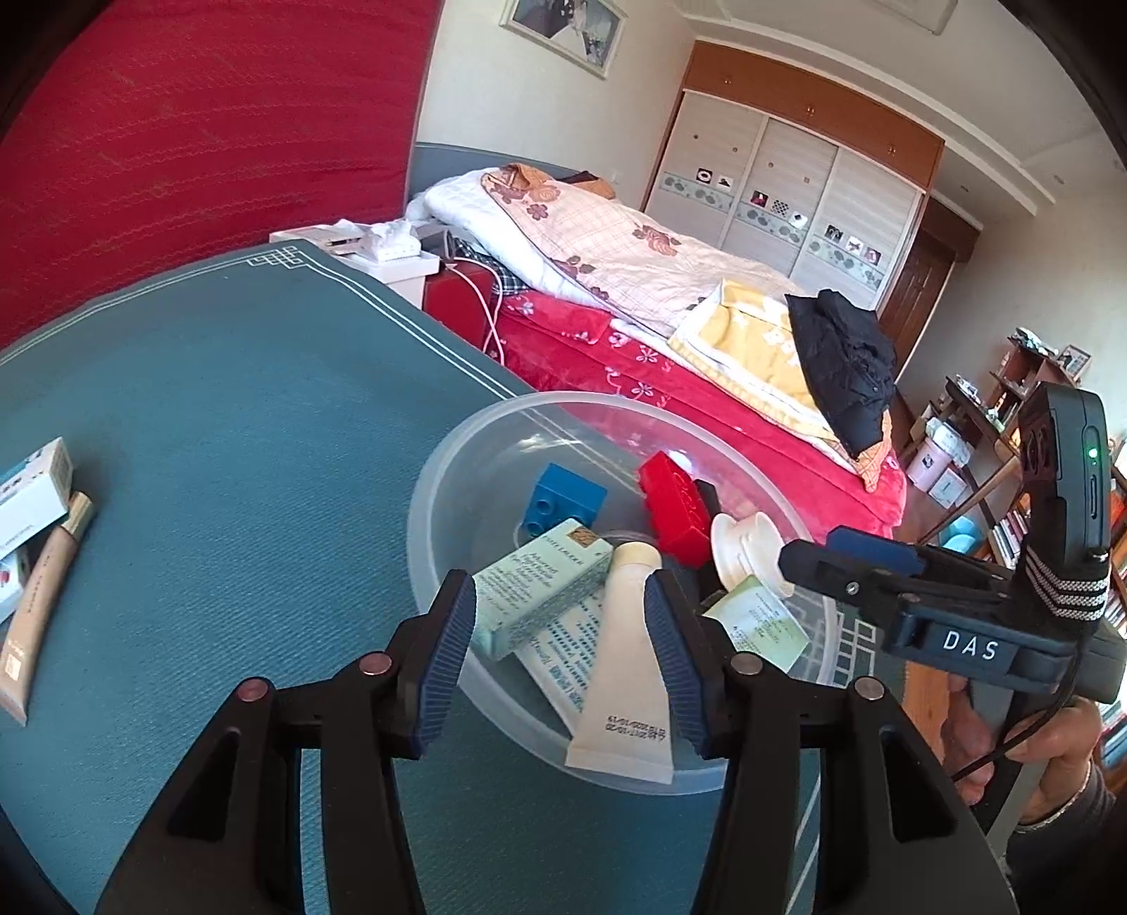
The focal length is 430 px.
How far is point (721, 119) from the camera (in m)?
2.725
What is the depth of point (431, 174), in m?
1.440
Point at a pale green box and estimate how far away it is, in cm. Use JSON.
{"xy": [543, 588], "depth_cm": 15.1}
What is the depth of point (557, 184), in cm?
141.7
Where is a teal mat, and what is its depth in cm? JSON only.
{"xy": [212, 437], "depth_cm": 20.0}
